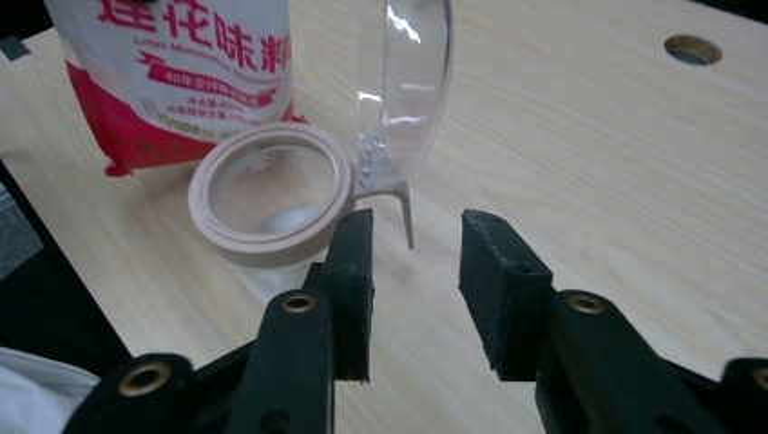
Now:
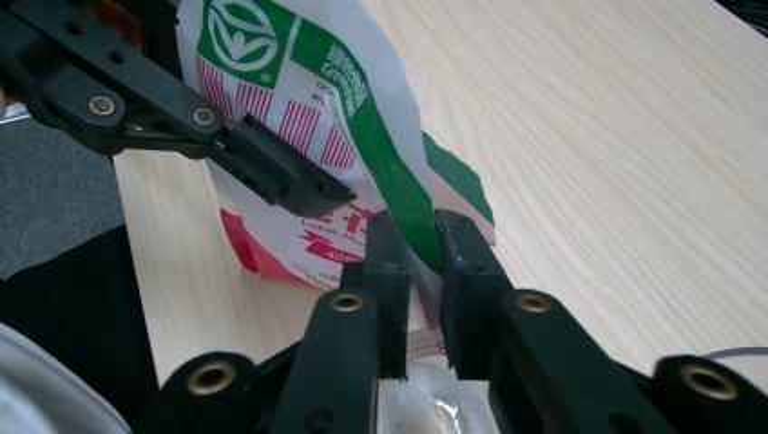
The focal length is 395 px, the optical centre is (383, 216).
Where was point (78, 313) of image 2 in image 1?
[18, 313]
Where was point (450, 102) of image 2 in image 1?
hidden
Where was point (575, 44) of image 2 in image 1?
out of view
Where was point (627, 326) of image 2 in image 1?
[448, 144]
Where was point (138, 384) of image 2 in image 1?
[91, 347]
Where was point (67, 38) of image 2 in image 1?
out of view
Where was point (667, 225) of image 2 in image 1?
[464, 76]
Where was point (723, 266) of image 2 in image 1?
[508, 88]
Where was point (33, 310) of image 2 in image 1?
out of view
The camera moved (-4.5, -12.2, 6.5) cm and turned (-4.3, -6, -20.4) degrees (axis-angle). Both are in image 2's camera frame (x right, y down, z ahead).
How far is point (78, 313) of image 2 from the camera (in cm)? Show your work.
In image 1: (18, 313)
Lens distortion: small
Corrected for the turn = (18, 313) rotated by (4.3, 6, 20.4) degrees = (84, 162)
Shift in y = 162 - 313 = -151 px
Pixels from centre = 162 - 216 = -54 px
Depth = (focal length * move down - pixels from centre * move ahead) / shift = (395 * (-12.2) - (-54) * 6.5) / (-151) = (-4819 - (-351)) / (-151) = -4468 / (-151) = 29.6 cm
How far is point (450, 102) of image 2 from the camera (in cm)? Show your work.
In image 1: hidden, so can't triangulate
Estimated depth: about 32.5 cm
